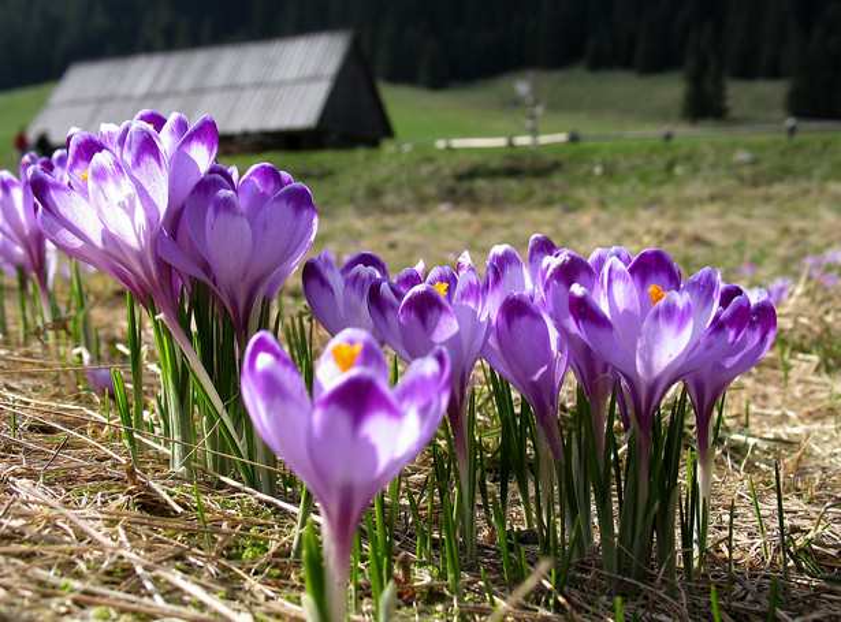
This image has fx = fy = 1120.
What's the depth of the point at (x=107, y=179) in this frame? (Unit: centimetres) Seen from the camera, the point at (x=107, y=179) lies at a depth of 33.6 centimetres.
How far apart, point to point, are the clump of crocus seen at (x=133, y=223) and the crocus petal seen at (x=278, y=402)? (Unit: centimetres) The 3D distance between the clump of crocus seen at (x=133, y=223) and the crocus petal seen at (x=278, y=402) comes to 7.0 centimetres.
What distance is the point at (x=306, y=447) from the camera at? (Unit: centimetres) From the viewpoint of this photo, the point at (x=306, y=447) is 32.7 centimetres away.
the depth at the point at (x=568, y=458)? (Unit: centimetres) The point at (x=568, y=458) lies at roughly 33.6 centimetres from the camera.
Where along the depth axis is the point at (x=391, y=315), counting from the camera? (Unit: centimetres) The point at (x=391, y=315) lies at roughly 33.4 centimetres from the camera.
